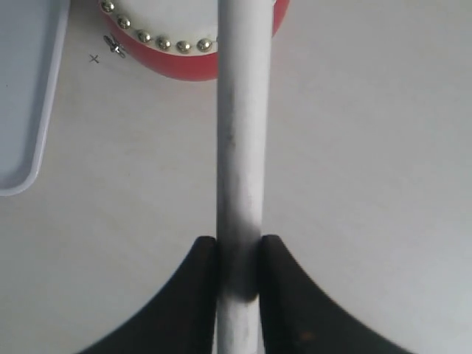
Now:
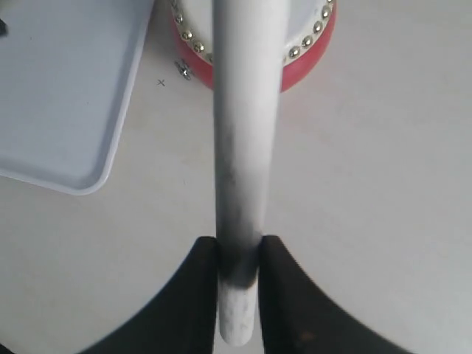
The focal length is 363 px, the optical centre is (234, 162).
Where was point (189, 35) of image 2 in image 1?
[111, 7]
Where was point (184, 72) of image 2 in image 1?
[116, 49]
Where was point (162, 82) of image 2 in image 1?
[95, 58]
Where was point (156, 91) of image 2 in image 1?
[88, 69]
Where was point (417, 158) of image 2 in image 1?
[382, 138]
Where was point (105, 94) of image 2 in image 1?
[25, 74]
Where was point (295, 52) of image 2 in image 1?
hidden
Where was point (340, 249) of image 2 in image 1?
[302, 238]
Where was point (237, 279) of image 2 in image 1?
moved
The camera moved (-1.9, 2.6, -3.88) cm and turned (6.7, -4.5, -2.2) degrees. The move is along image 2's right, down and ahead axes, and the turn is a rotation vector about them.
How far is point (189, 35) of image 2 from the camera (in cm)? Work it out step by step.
In image 1: (111, 7)
Lens distortion: small
Without the rotation = (111, 7) rotated by (-6.7, 4.5, 2.2) degrees = (151, 54)
Shift in x = 151 - 189 = -38 px
Pixels from centre = 151 - 234 = -83 px
Depth = (focal length * move right - pixels from centre * move ahead) / shift = (363 * (-1.9) - (-83) * (-3.88)) / (-38) = (-689.7 - 322.04) / (-38) = -1011.74 / (-38) = 26.6 cm
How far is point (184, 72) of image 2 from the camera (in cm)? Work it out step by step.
In image 1: (116, 49)
Lens distortion: small
Without the rotation = (116, 49) rotated by (-6.7, 4.5, 2.2) degrees = (153, 92)
Shift in x = 153 - 184 = -31 px
Pixels from centre = 153 - 234 = -81 px
Depth = (focal length * move right - pixels from centre * move ahead) / shift = (363 * (-1.9) - (-81) * (-3.88)) / (-31) = (-689.7 - 314.28) / (-31) = -1003.98 / (-31) = 32.4 cm
